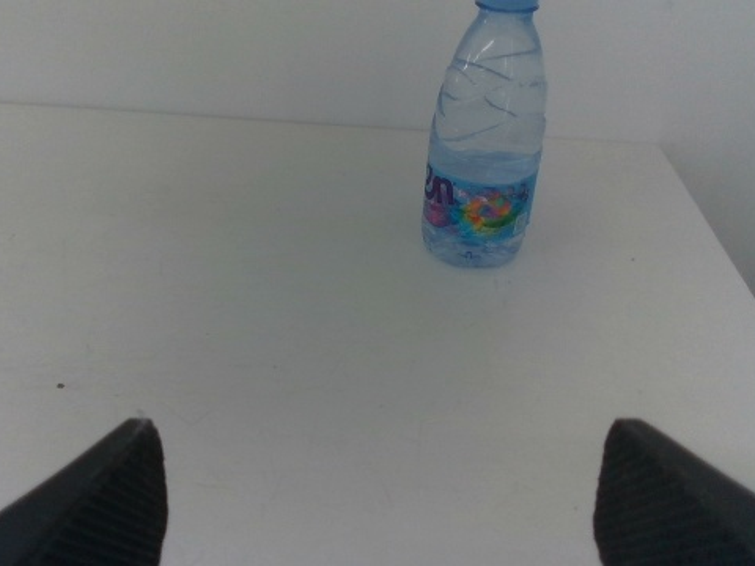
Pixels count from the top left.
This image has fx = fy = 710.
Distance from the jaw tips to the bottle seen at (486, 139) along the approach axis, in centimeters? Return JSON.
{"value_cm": 29.4}

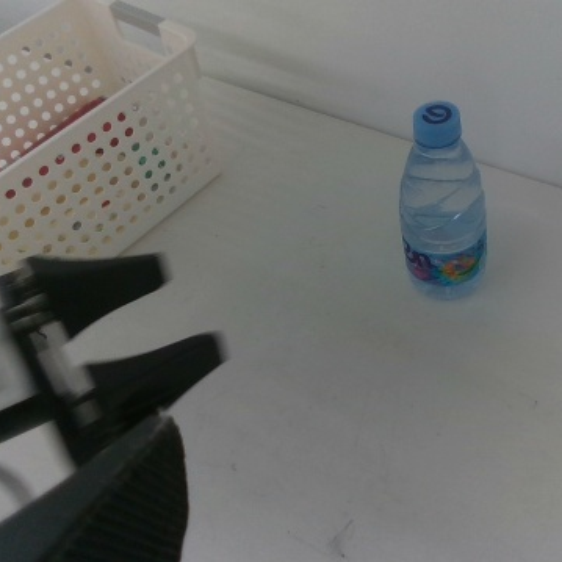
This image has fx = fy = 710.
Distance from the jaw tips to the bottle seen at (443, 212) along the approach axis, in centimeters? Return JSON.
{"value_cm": 37.6}

